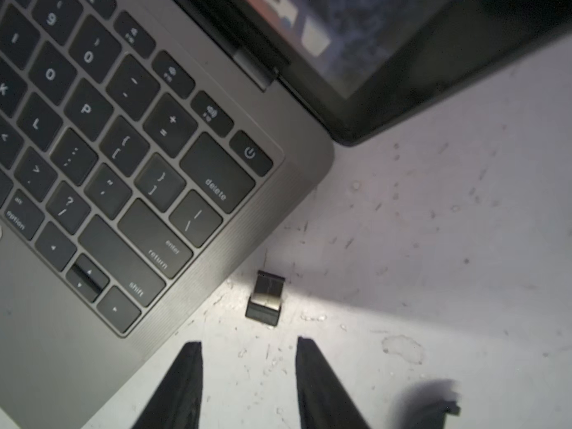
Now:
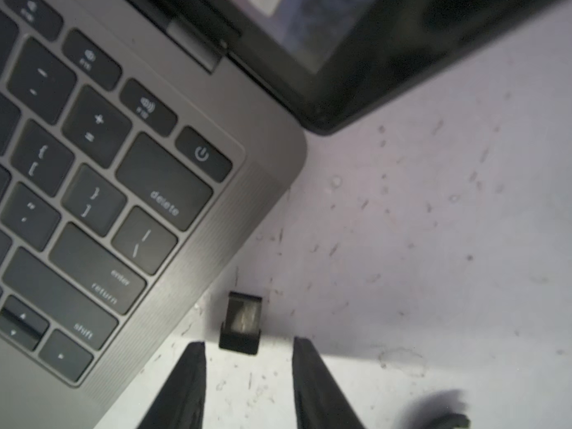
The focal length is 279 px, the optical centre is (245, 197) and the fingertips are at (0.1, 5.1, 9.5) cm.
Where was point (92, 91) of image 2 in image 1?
[170, 98]
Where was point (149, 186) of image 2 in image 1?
[205, 175]
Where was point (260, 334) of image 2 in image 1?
[280, 310]
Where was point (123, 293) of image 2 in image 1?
[173, 260]
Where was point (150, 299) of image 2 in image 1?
[194, 267]
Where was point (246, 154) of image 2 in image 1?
[284, 156]
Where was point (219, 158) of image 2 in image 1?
[263, 157]
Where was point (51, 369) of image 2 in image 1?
[105, 320]
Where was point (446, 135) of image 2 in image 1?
[451, 155]
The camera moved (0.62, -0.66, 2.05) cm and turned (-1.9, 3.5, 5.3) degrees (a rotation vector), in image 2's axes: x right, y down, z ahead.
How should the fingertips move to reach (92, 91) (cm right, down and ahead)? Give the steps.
Match in image 1: (170, 98)
Lens distortion: small
Without the rotation = (170, 98) rotated by (1.9, -3.5, -5.3) degrees = (141, 94)
Parallax in x = 141 - 92 = 49 px
Pixels from centre = 141 - 245 = -104 px
Depth = (focal length · move right - pixels from centre · move ahead) / parallax = (279 · 0.62 - (-104) · 2.05) / 49 = (172.98 - (-213.2)) / 49 = 386.18 / 49 = 7.9 cm
Right of the camera ≈ -4.3 cm
Down from the camera ≈ -2.8 cm
Offset = (right, down, depth) - fingertips = (-4.3, -2.8, 7.9) - (0.1, 5.1, 9.5) = (-4.4, -7.9, -1.6) cm
Between the fingers? no
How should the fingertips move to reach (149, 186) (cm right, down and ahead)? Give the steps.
Match in image 1: (205, 175)
Lens distortion: small
Without the rotation = (205, 175) rotated by (1.9, -3.5, -5.3) degrees = (185, 170)
Parallax in x = 185 - 149 = 36 px
Pixels from centre = 185 - 245 = -60 px
Depth = (focal length · move right - pixels from centre · move ahead) / parallax = (279 · 0.62 - (-60) · 2.05) / 36 = (172.98 - (-123)) / 36 = 295.98 / 36 = 8.2 cm
Right of the camera = (x - centre x) · depth / focal length = (149 - 245) · 8.2 / 279 = -2.8 cm
Down from the camera = (y - centre y) · depth / focal length = (186 - 197) · 8.2 / 279 = -0.3 cm
Offset = (right, down, depth) - fingertips = (-2.8, -0.3, 8.2) - (0.1, 5.1, 9.5) = (-2.9, -5.4, -1.3) cm
Between the fingers? no
